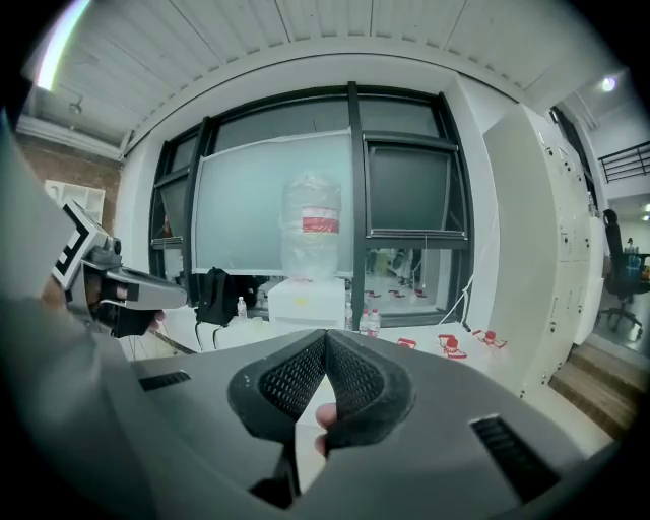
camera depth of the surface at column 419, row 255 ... 1.280 metres
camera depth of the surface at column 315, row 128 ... 1.191 metres
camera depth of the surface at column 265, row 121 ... 1.256 metres
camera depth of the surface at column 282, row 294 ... 0.562 metres
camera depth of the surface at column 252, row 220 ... 1.264 metres
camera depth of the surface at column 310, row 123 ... 1.194 metres
